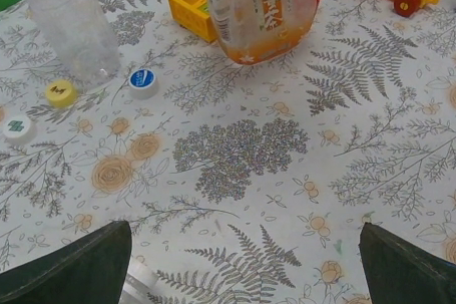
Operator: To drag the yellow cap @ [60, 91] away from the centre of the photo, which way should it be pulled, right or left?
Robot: left
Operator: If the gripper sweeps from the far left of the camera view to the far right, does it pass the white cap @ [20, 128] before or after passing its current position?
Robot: before
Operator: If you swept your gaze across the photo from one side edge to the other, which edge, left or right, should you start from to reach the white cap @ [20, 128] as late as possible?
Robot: right
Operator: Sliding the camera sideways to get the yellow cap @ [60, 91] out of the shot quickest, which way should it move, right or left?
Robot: right
